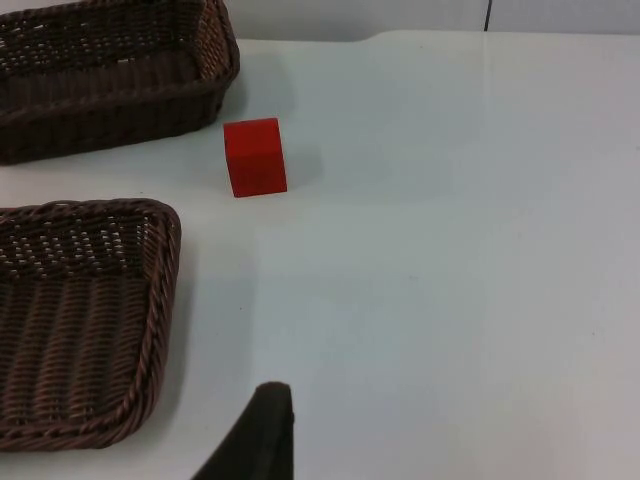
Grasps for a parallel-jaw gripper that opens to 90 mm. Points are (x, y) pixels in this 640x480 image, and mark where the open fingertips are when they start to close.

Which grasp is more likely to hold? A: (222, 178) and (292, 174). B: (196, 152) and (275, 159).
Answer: A

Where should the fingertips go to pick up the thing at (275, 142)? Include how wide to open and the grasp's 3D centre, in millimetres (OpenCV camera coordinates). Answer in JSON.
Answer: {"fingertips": [[218, 167], [295, 159]], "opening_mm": 70, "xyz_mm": [-57, -86, 560]}

